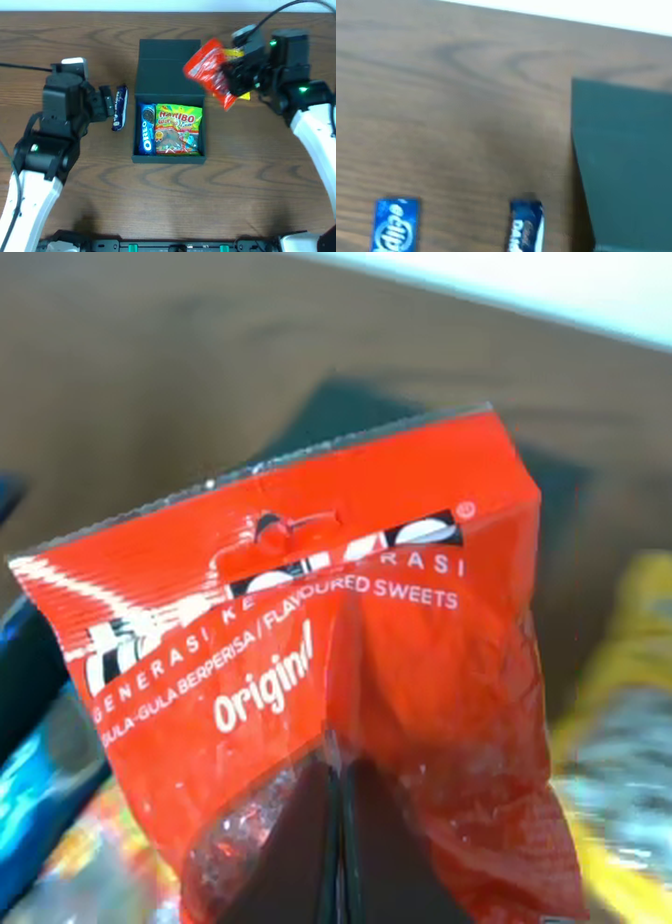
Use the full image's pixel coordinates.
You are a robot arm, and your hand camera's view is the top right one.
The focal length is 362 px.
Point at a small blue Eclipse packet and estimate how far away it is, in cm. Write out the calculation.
Location: (391, 240)
Edges: (371, 240), (417, 242)
Size in pixels = √((417 - 371)² + (242 - 240)²) = 46 px
Actual size ≈ 4.0 cm
Distance = focal length × actual size / size in pixels = 362 × 4.0 / 46 = 31.5 cm
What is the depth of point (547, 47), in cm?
47.1
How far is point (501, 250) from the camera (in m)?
0.350
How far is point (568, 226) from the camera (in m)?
0.368
